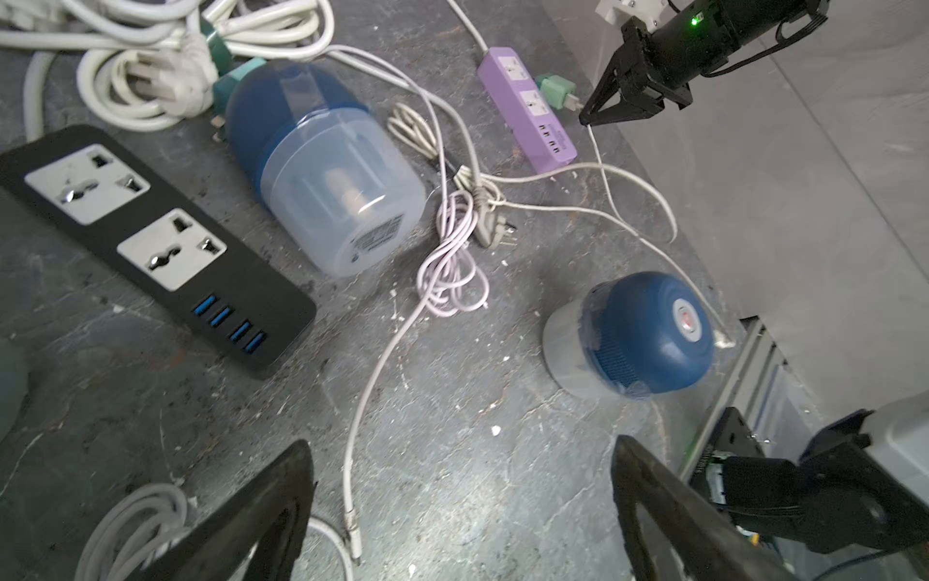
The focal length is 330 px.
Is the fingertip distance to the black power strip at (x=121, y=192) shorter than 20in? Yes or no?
yes
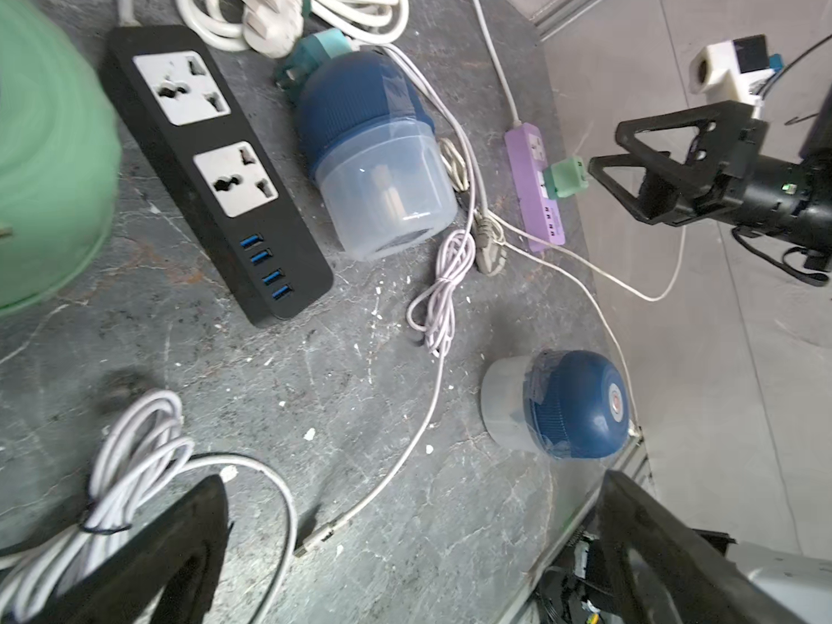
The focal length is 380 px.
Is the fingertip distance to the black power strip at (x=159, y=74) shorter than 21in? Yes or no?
yes
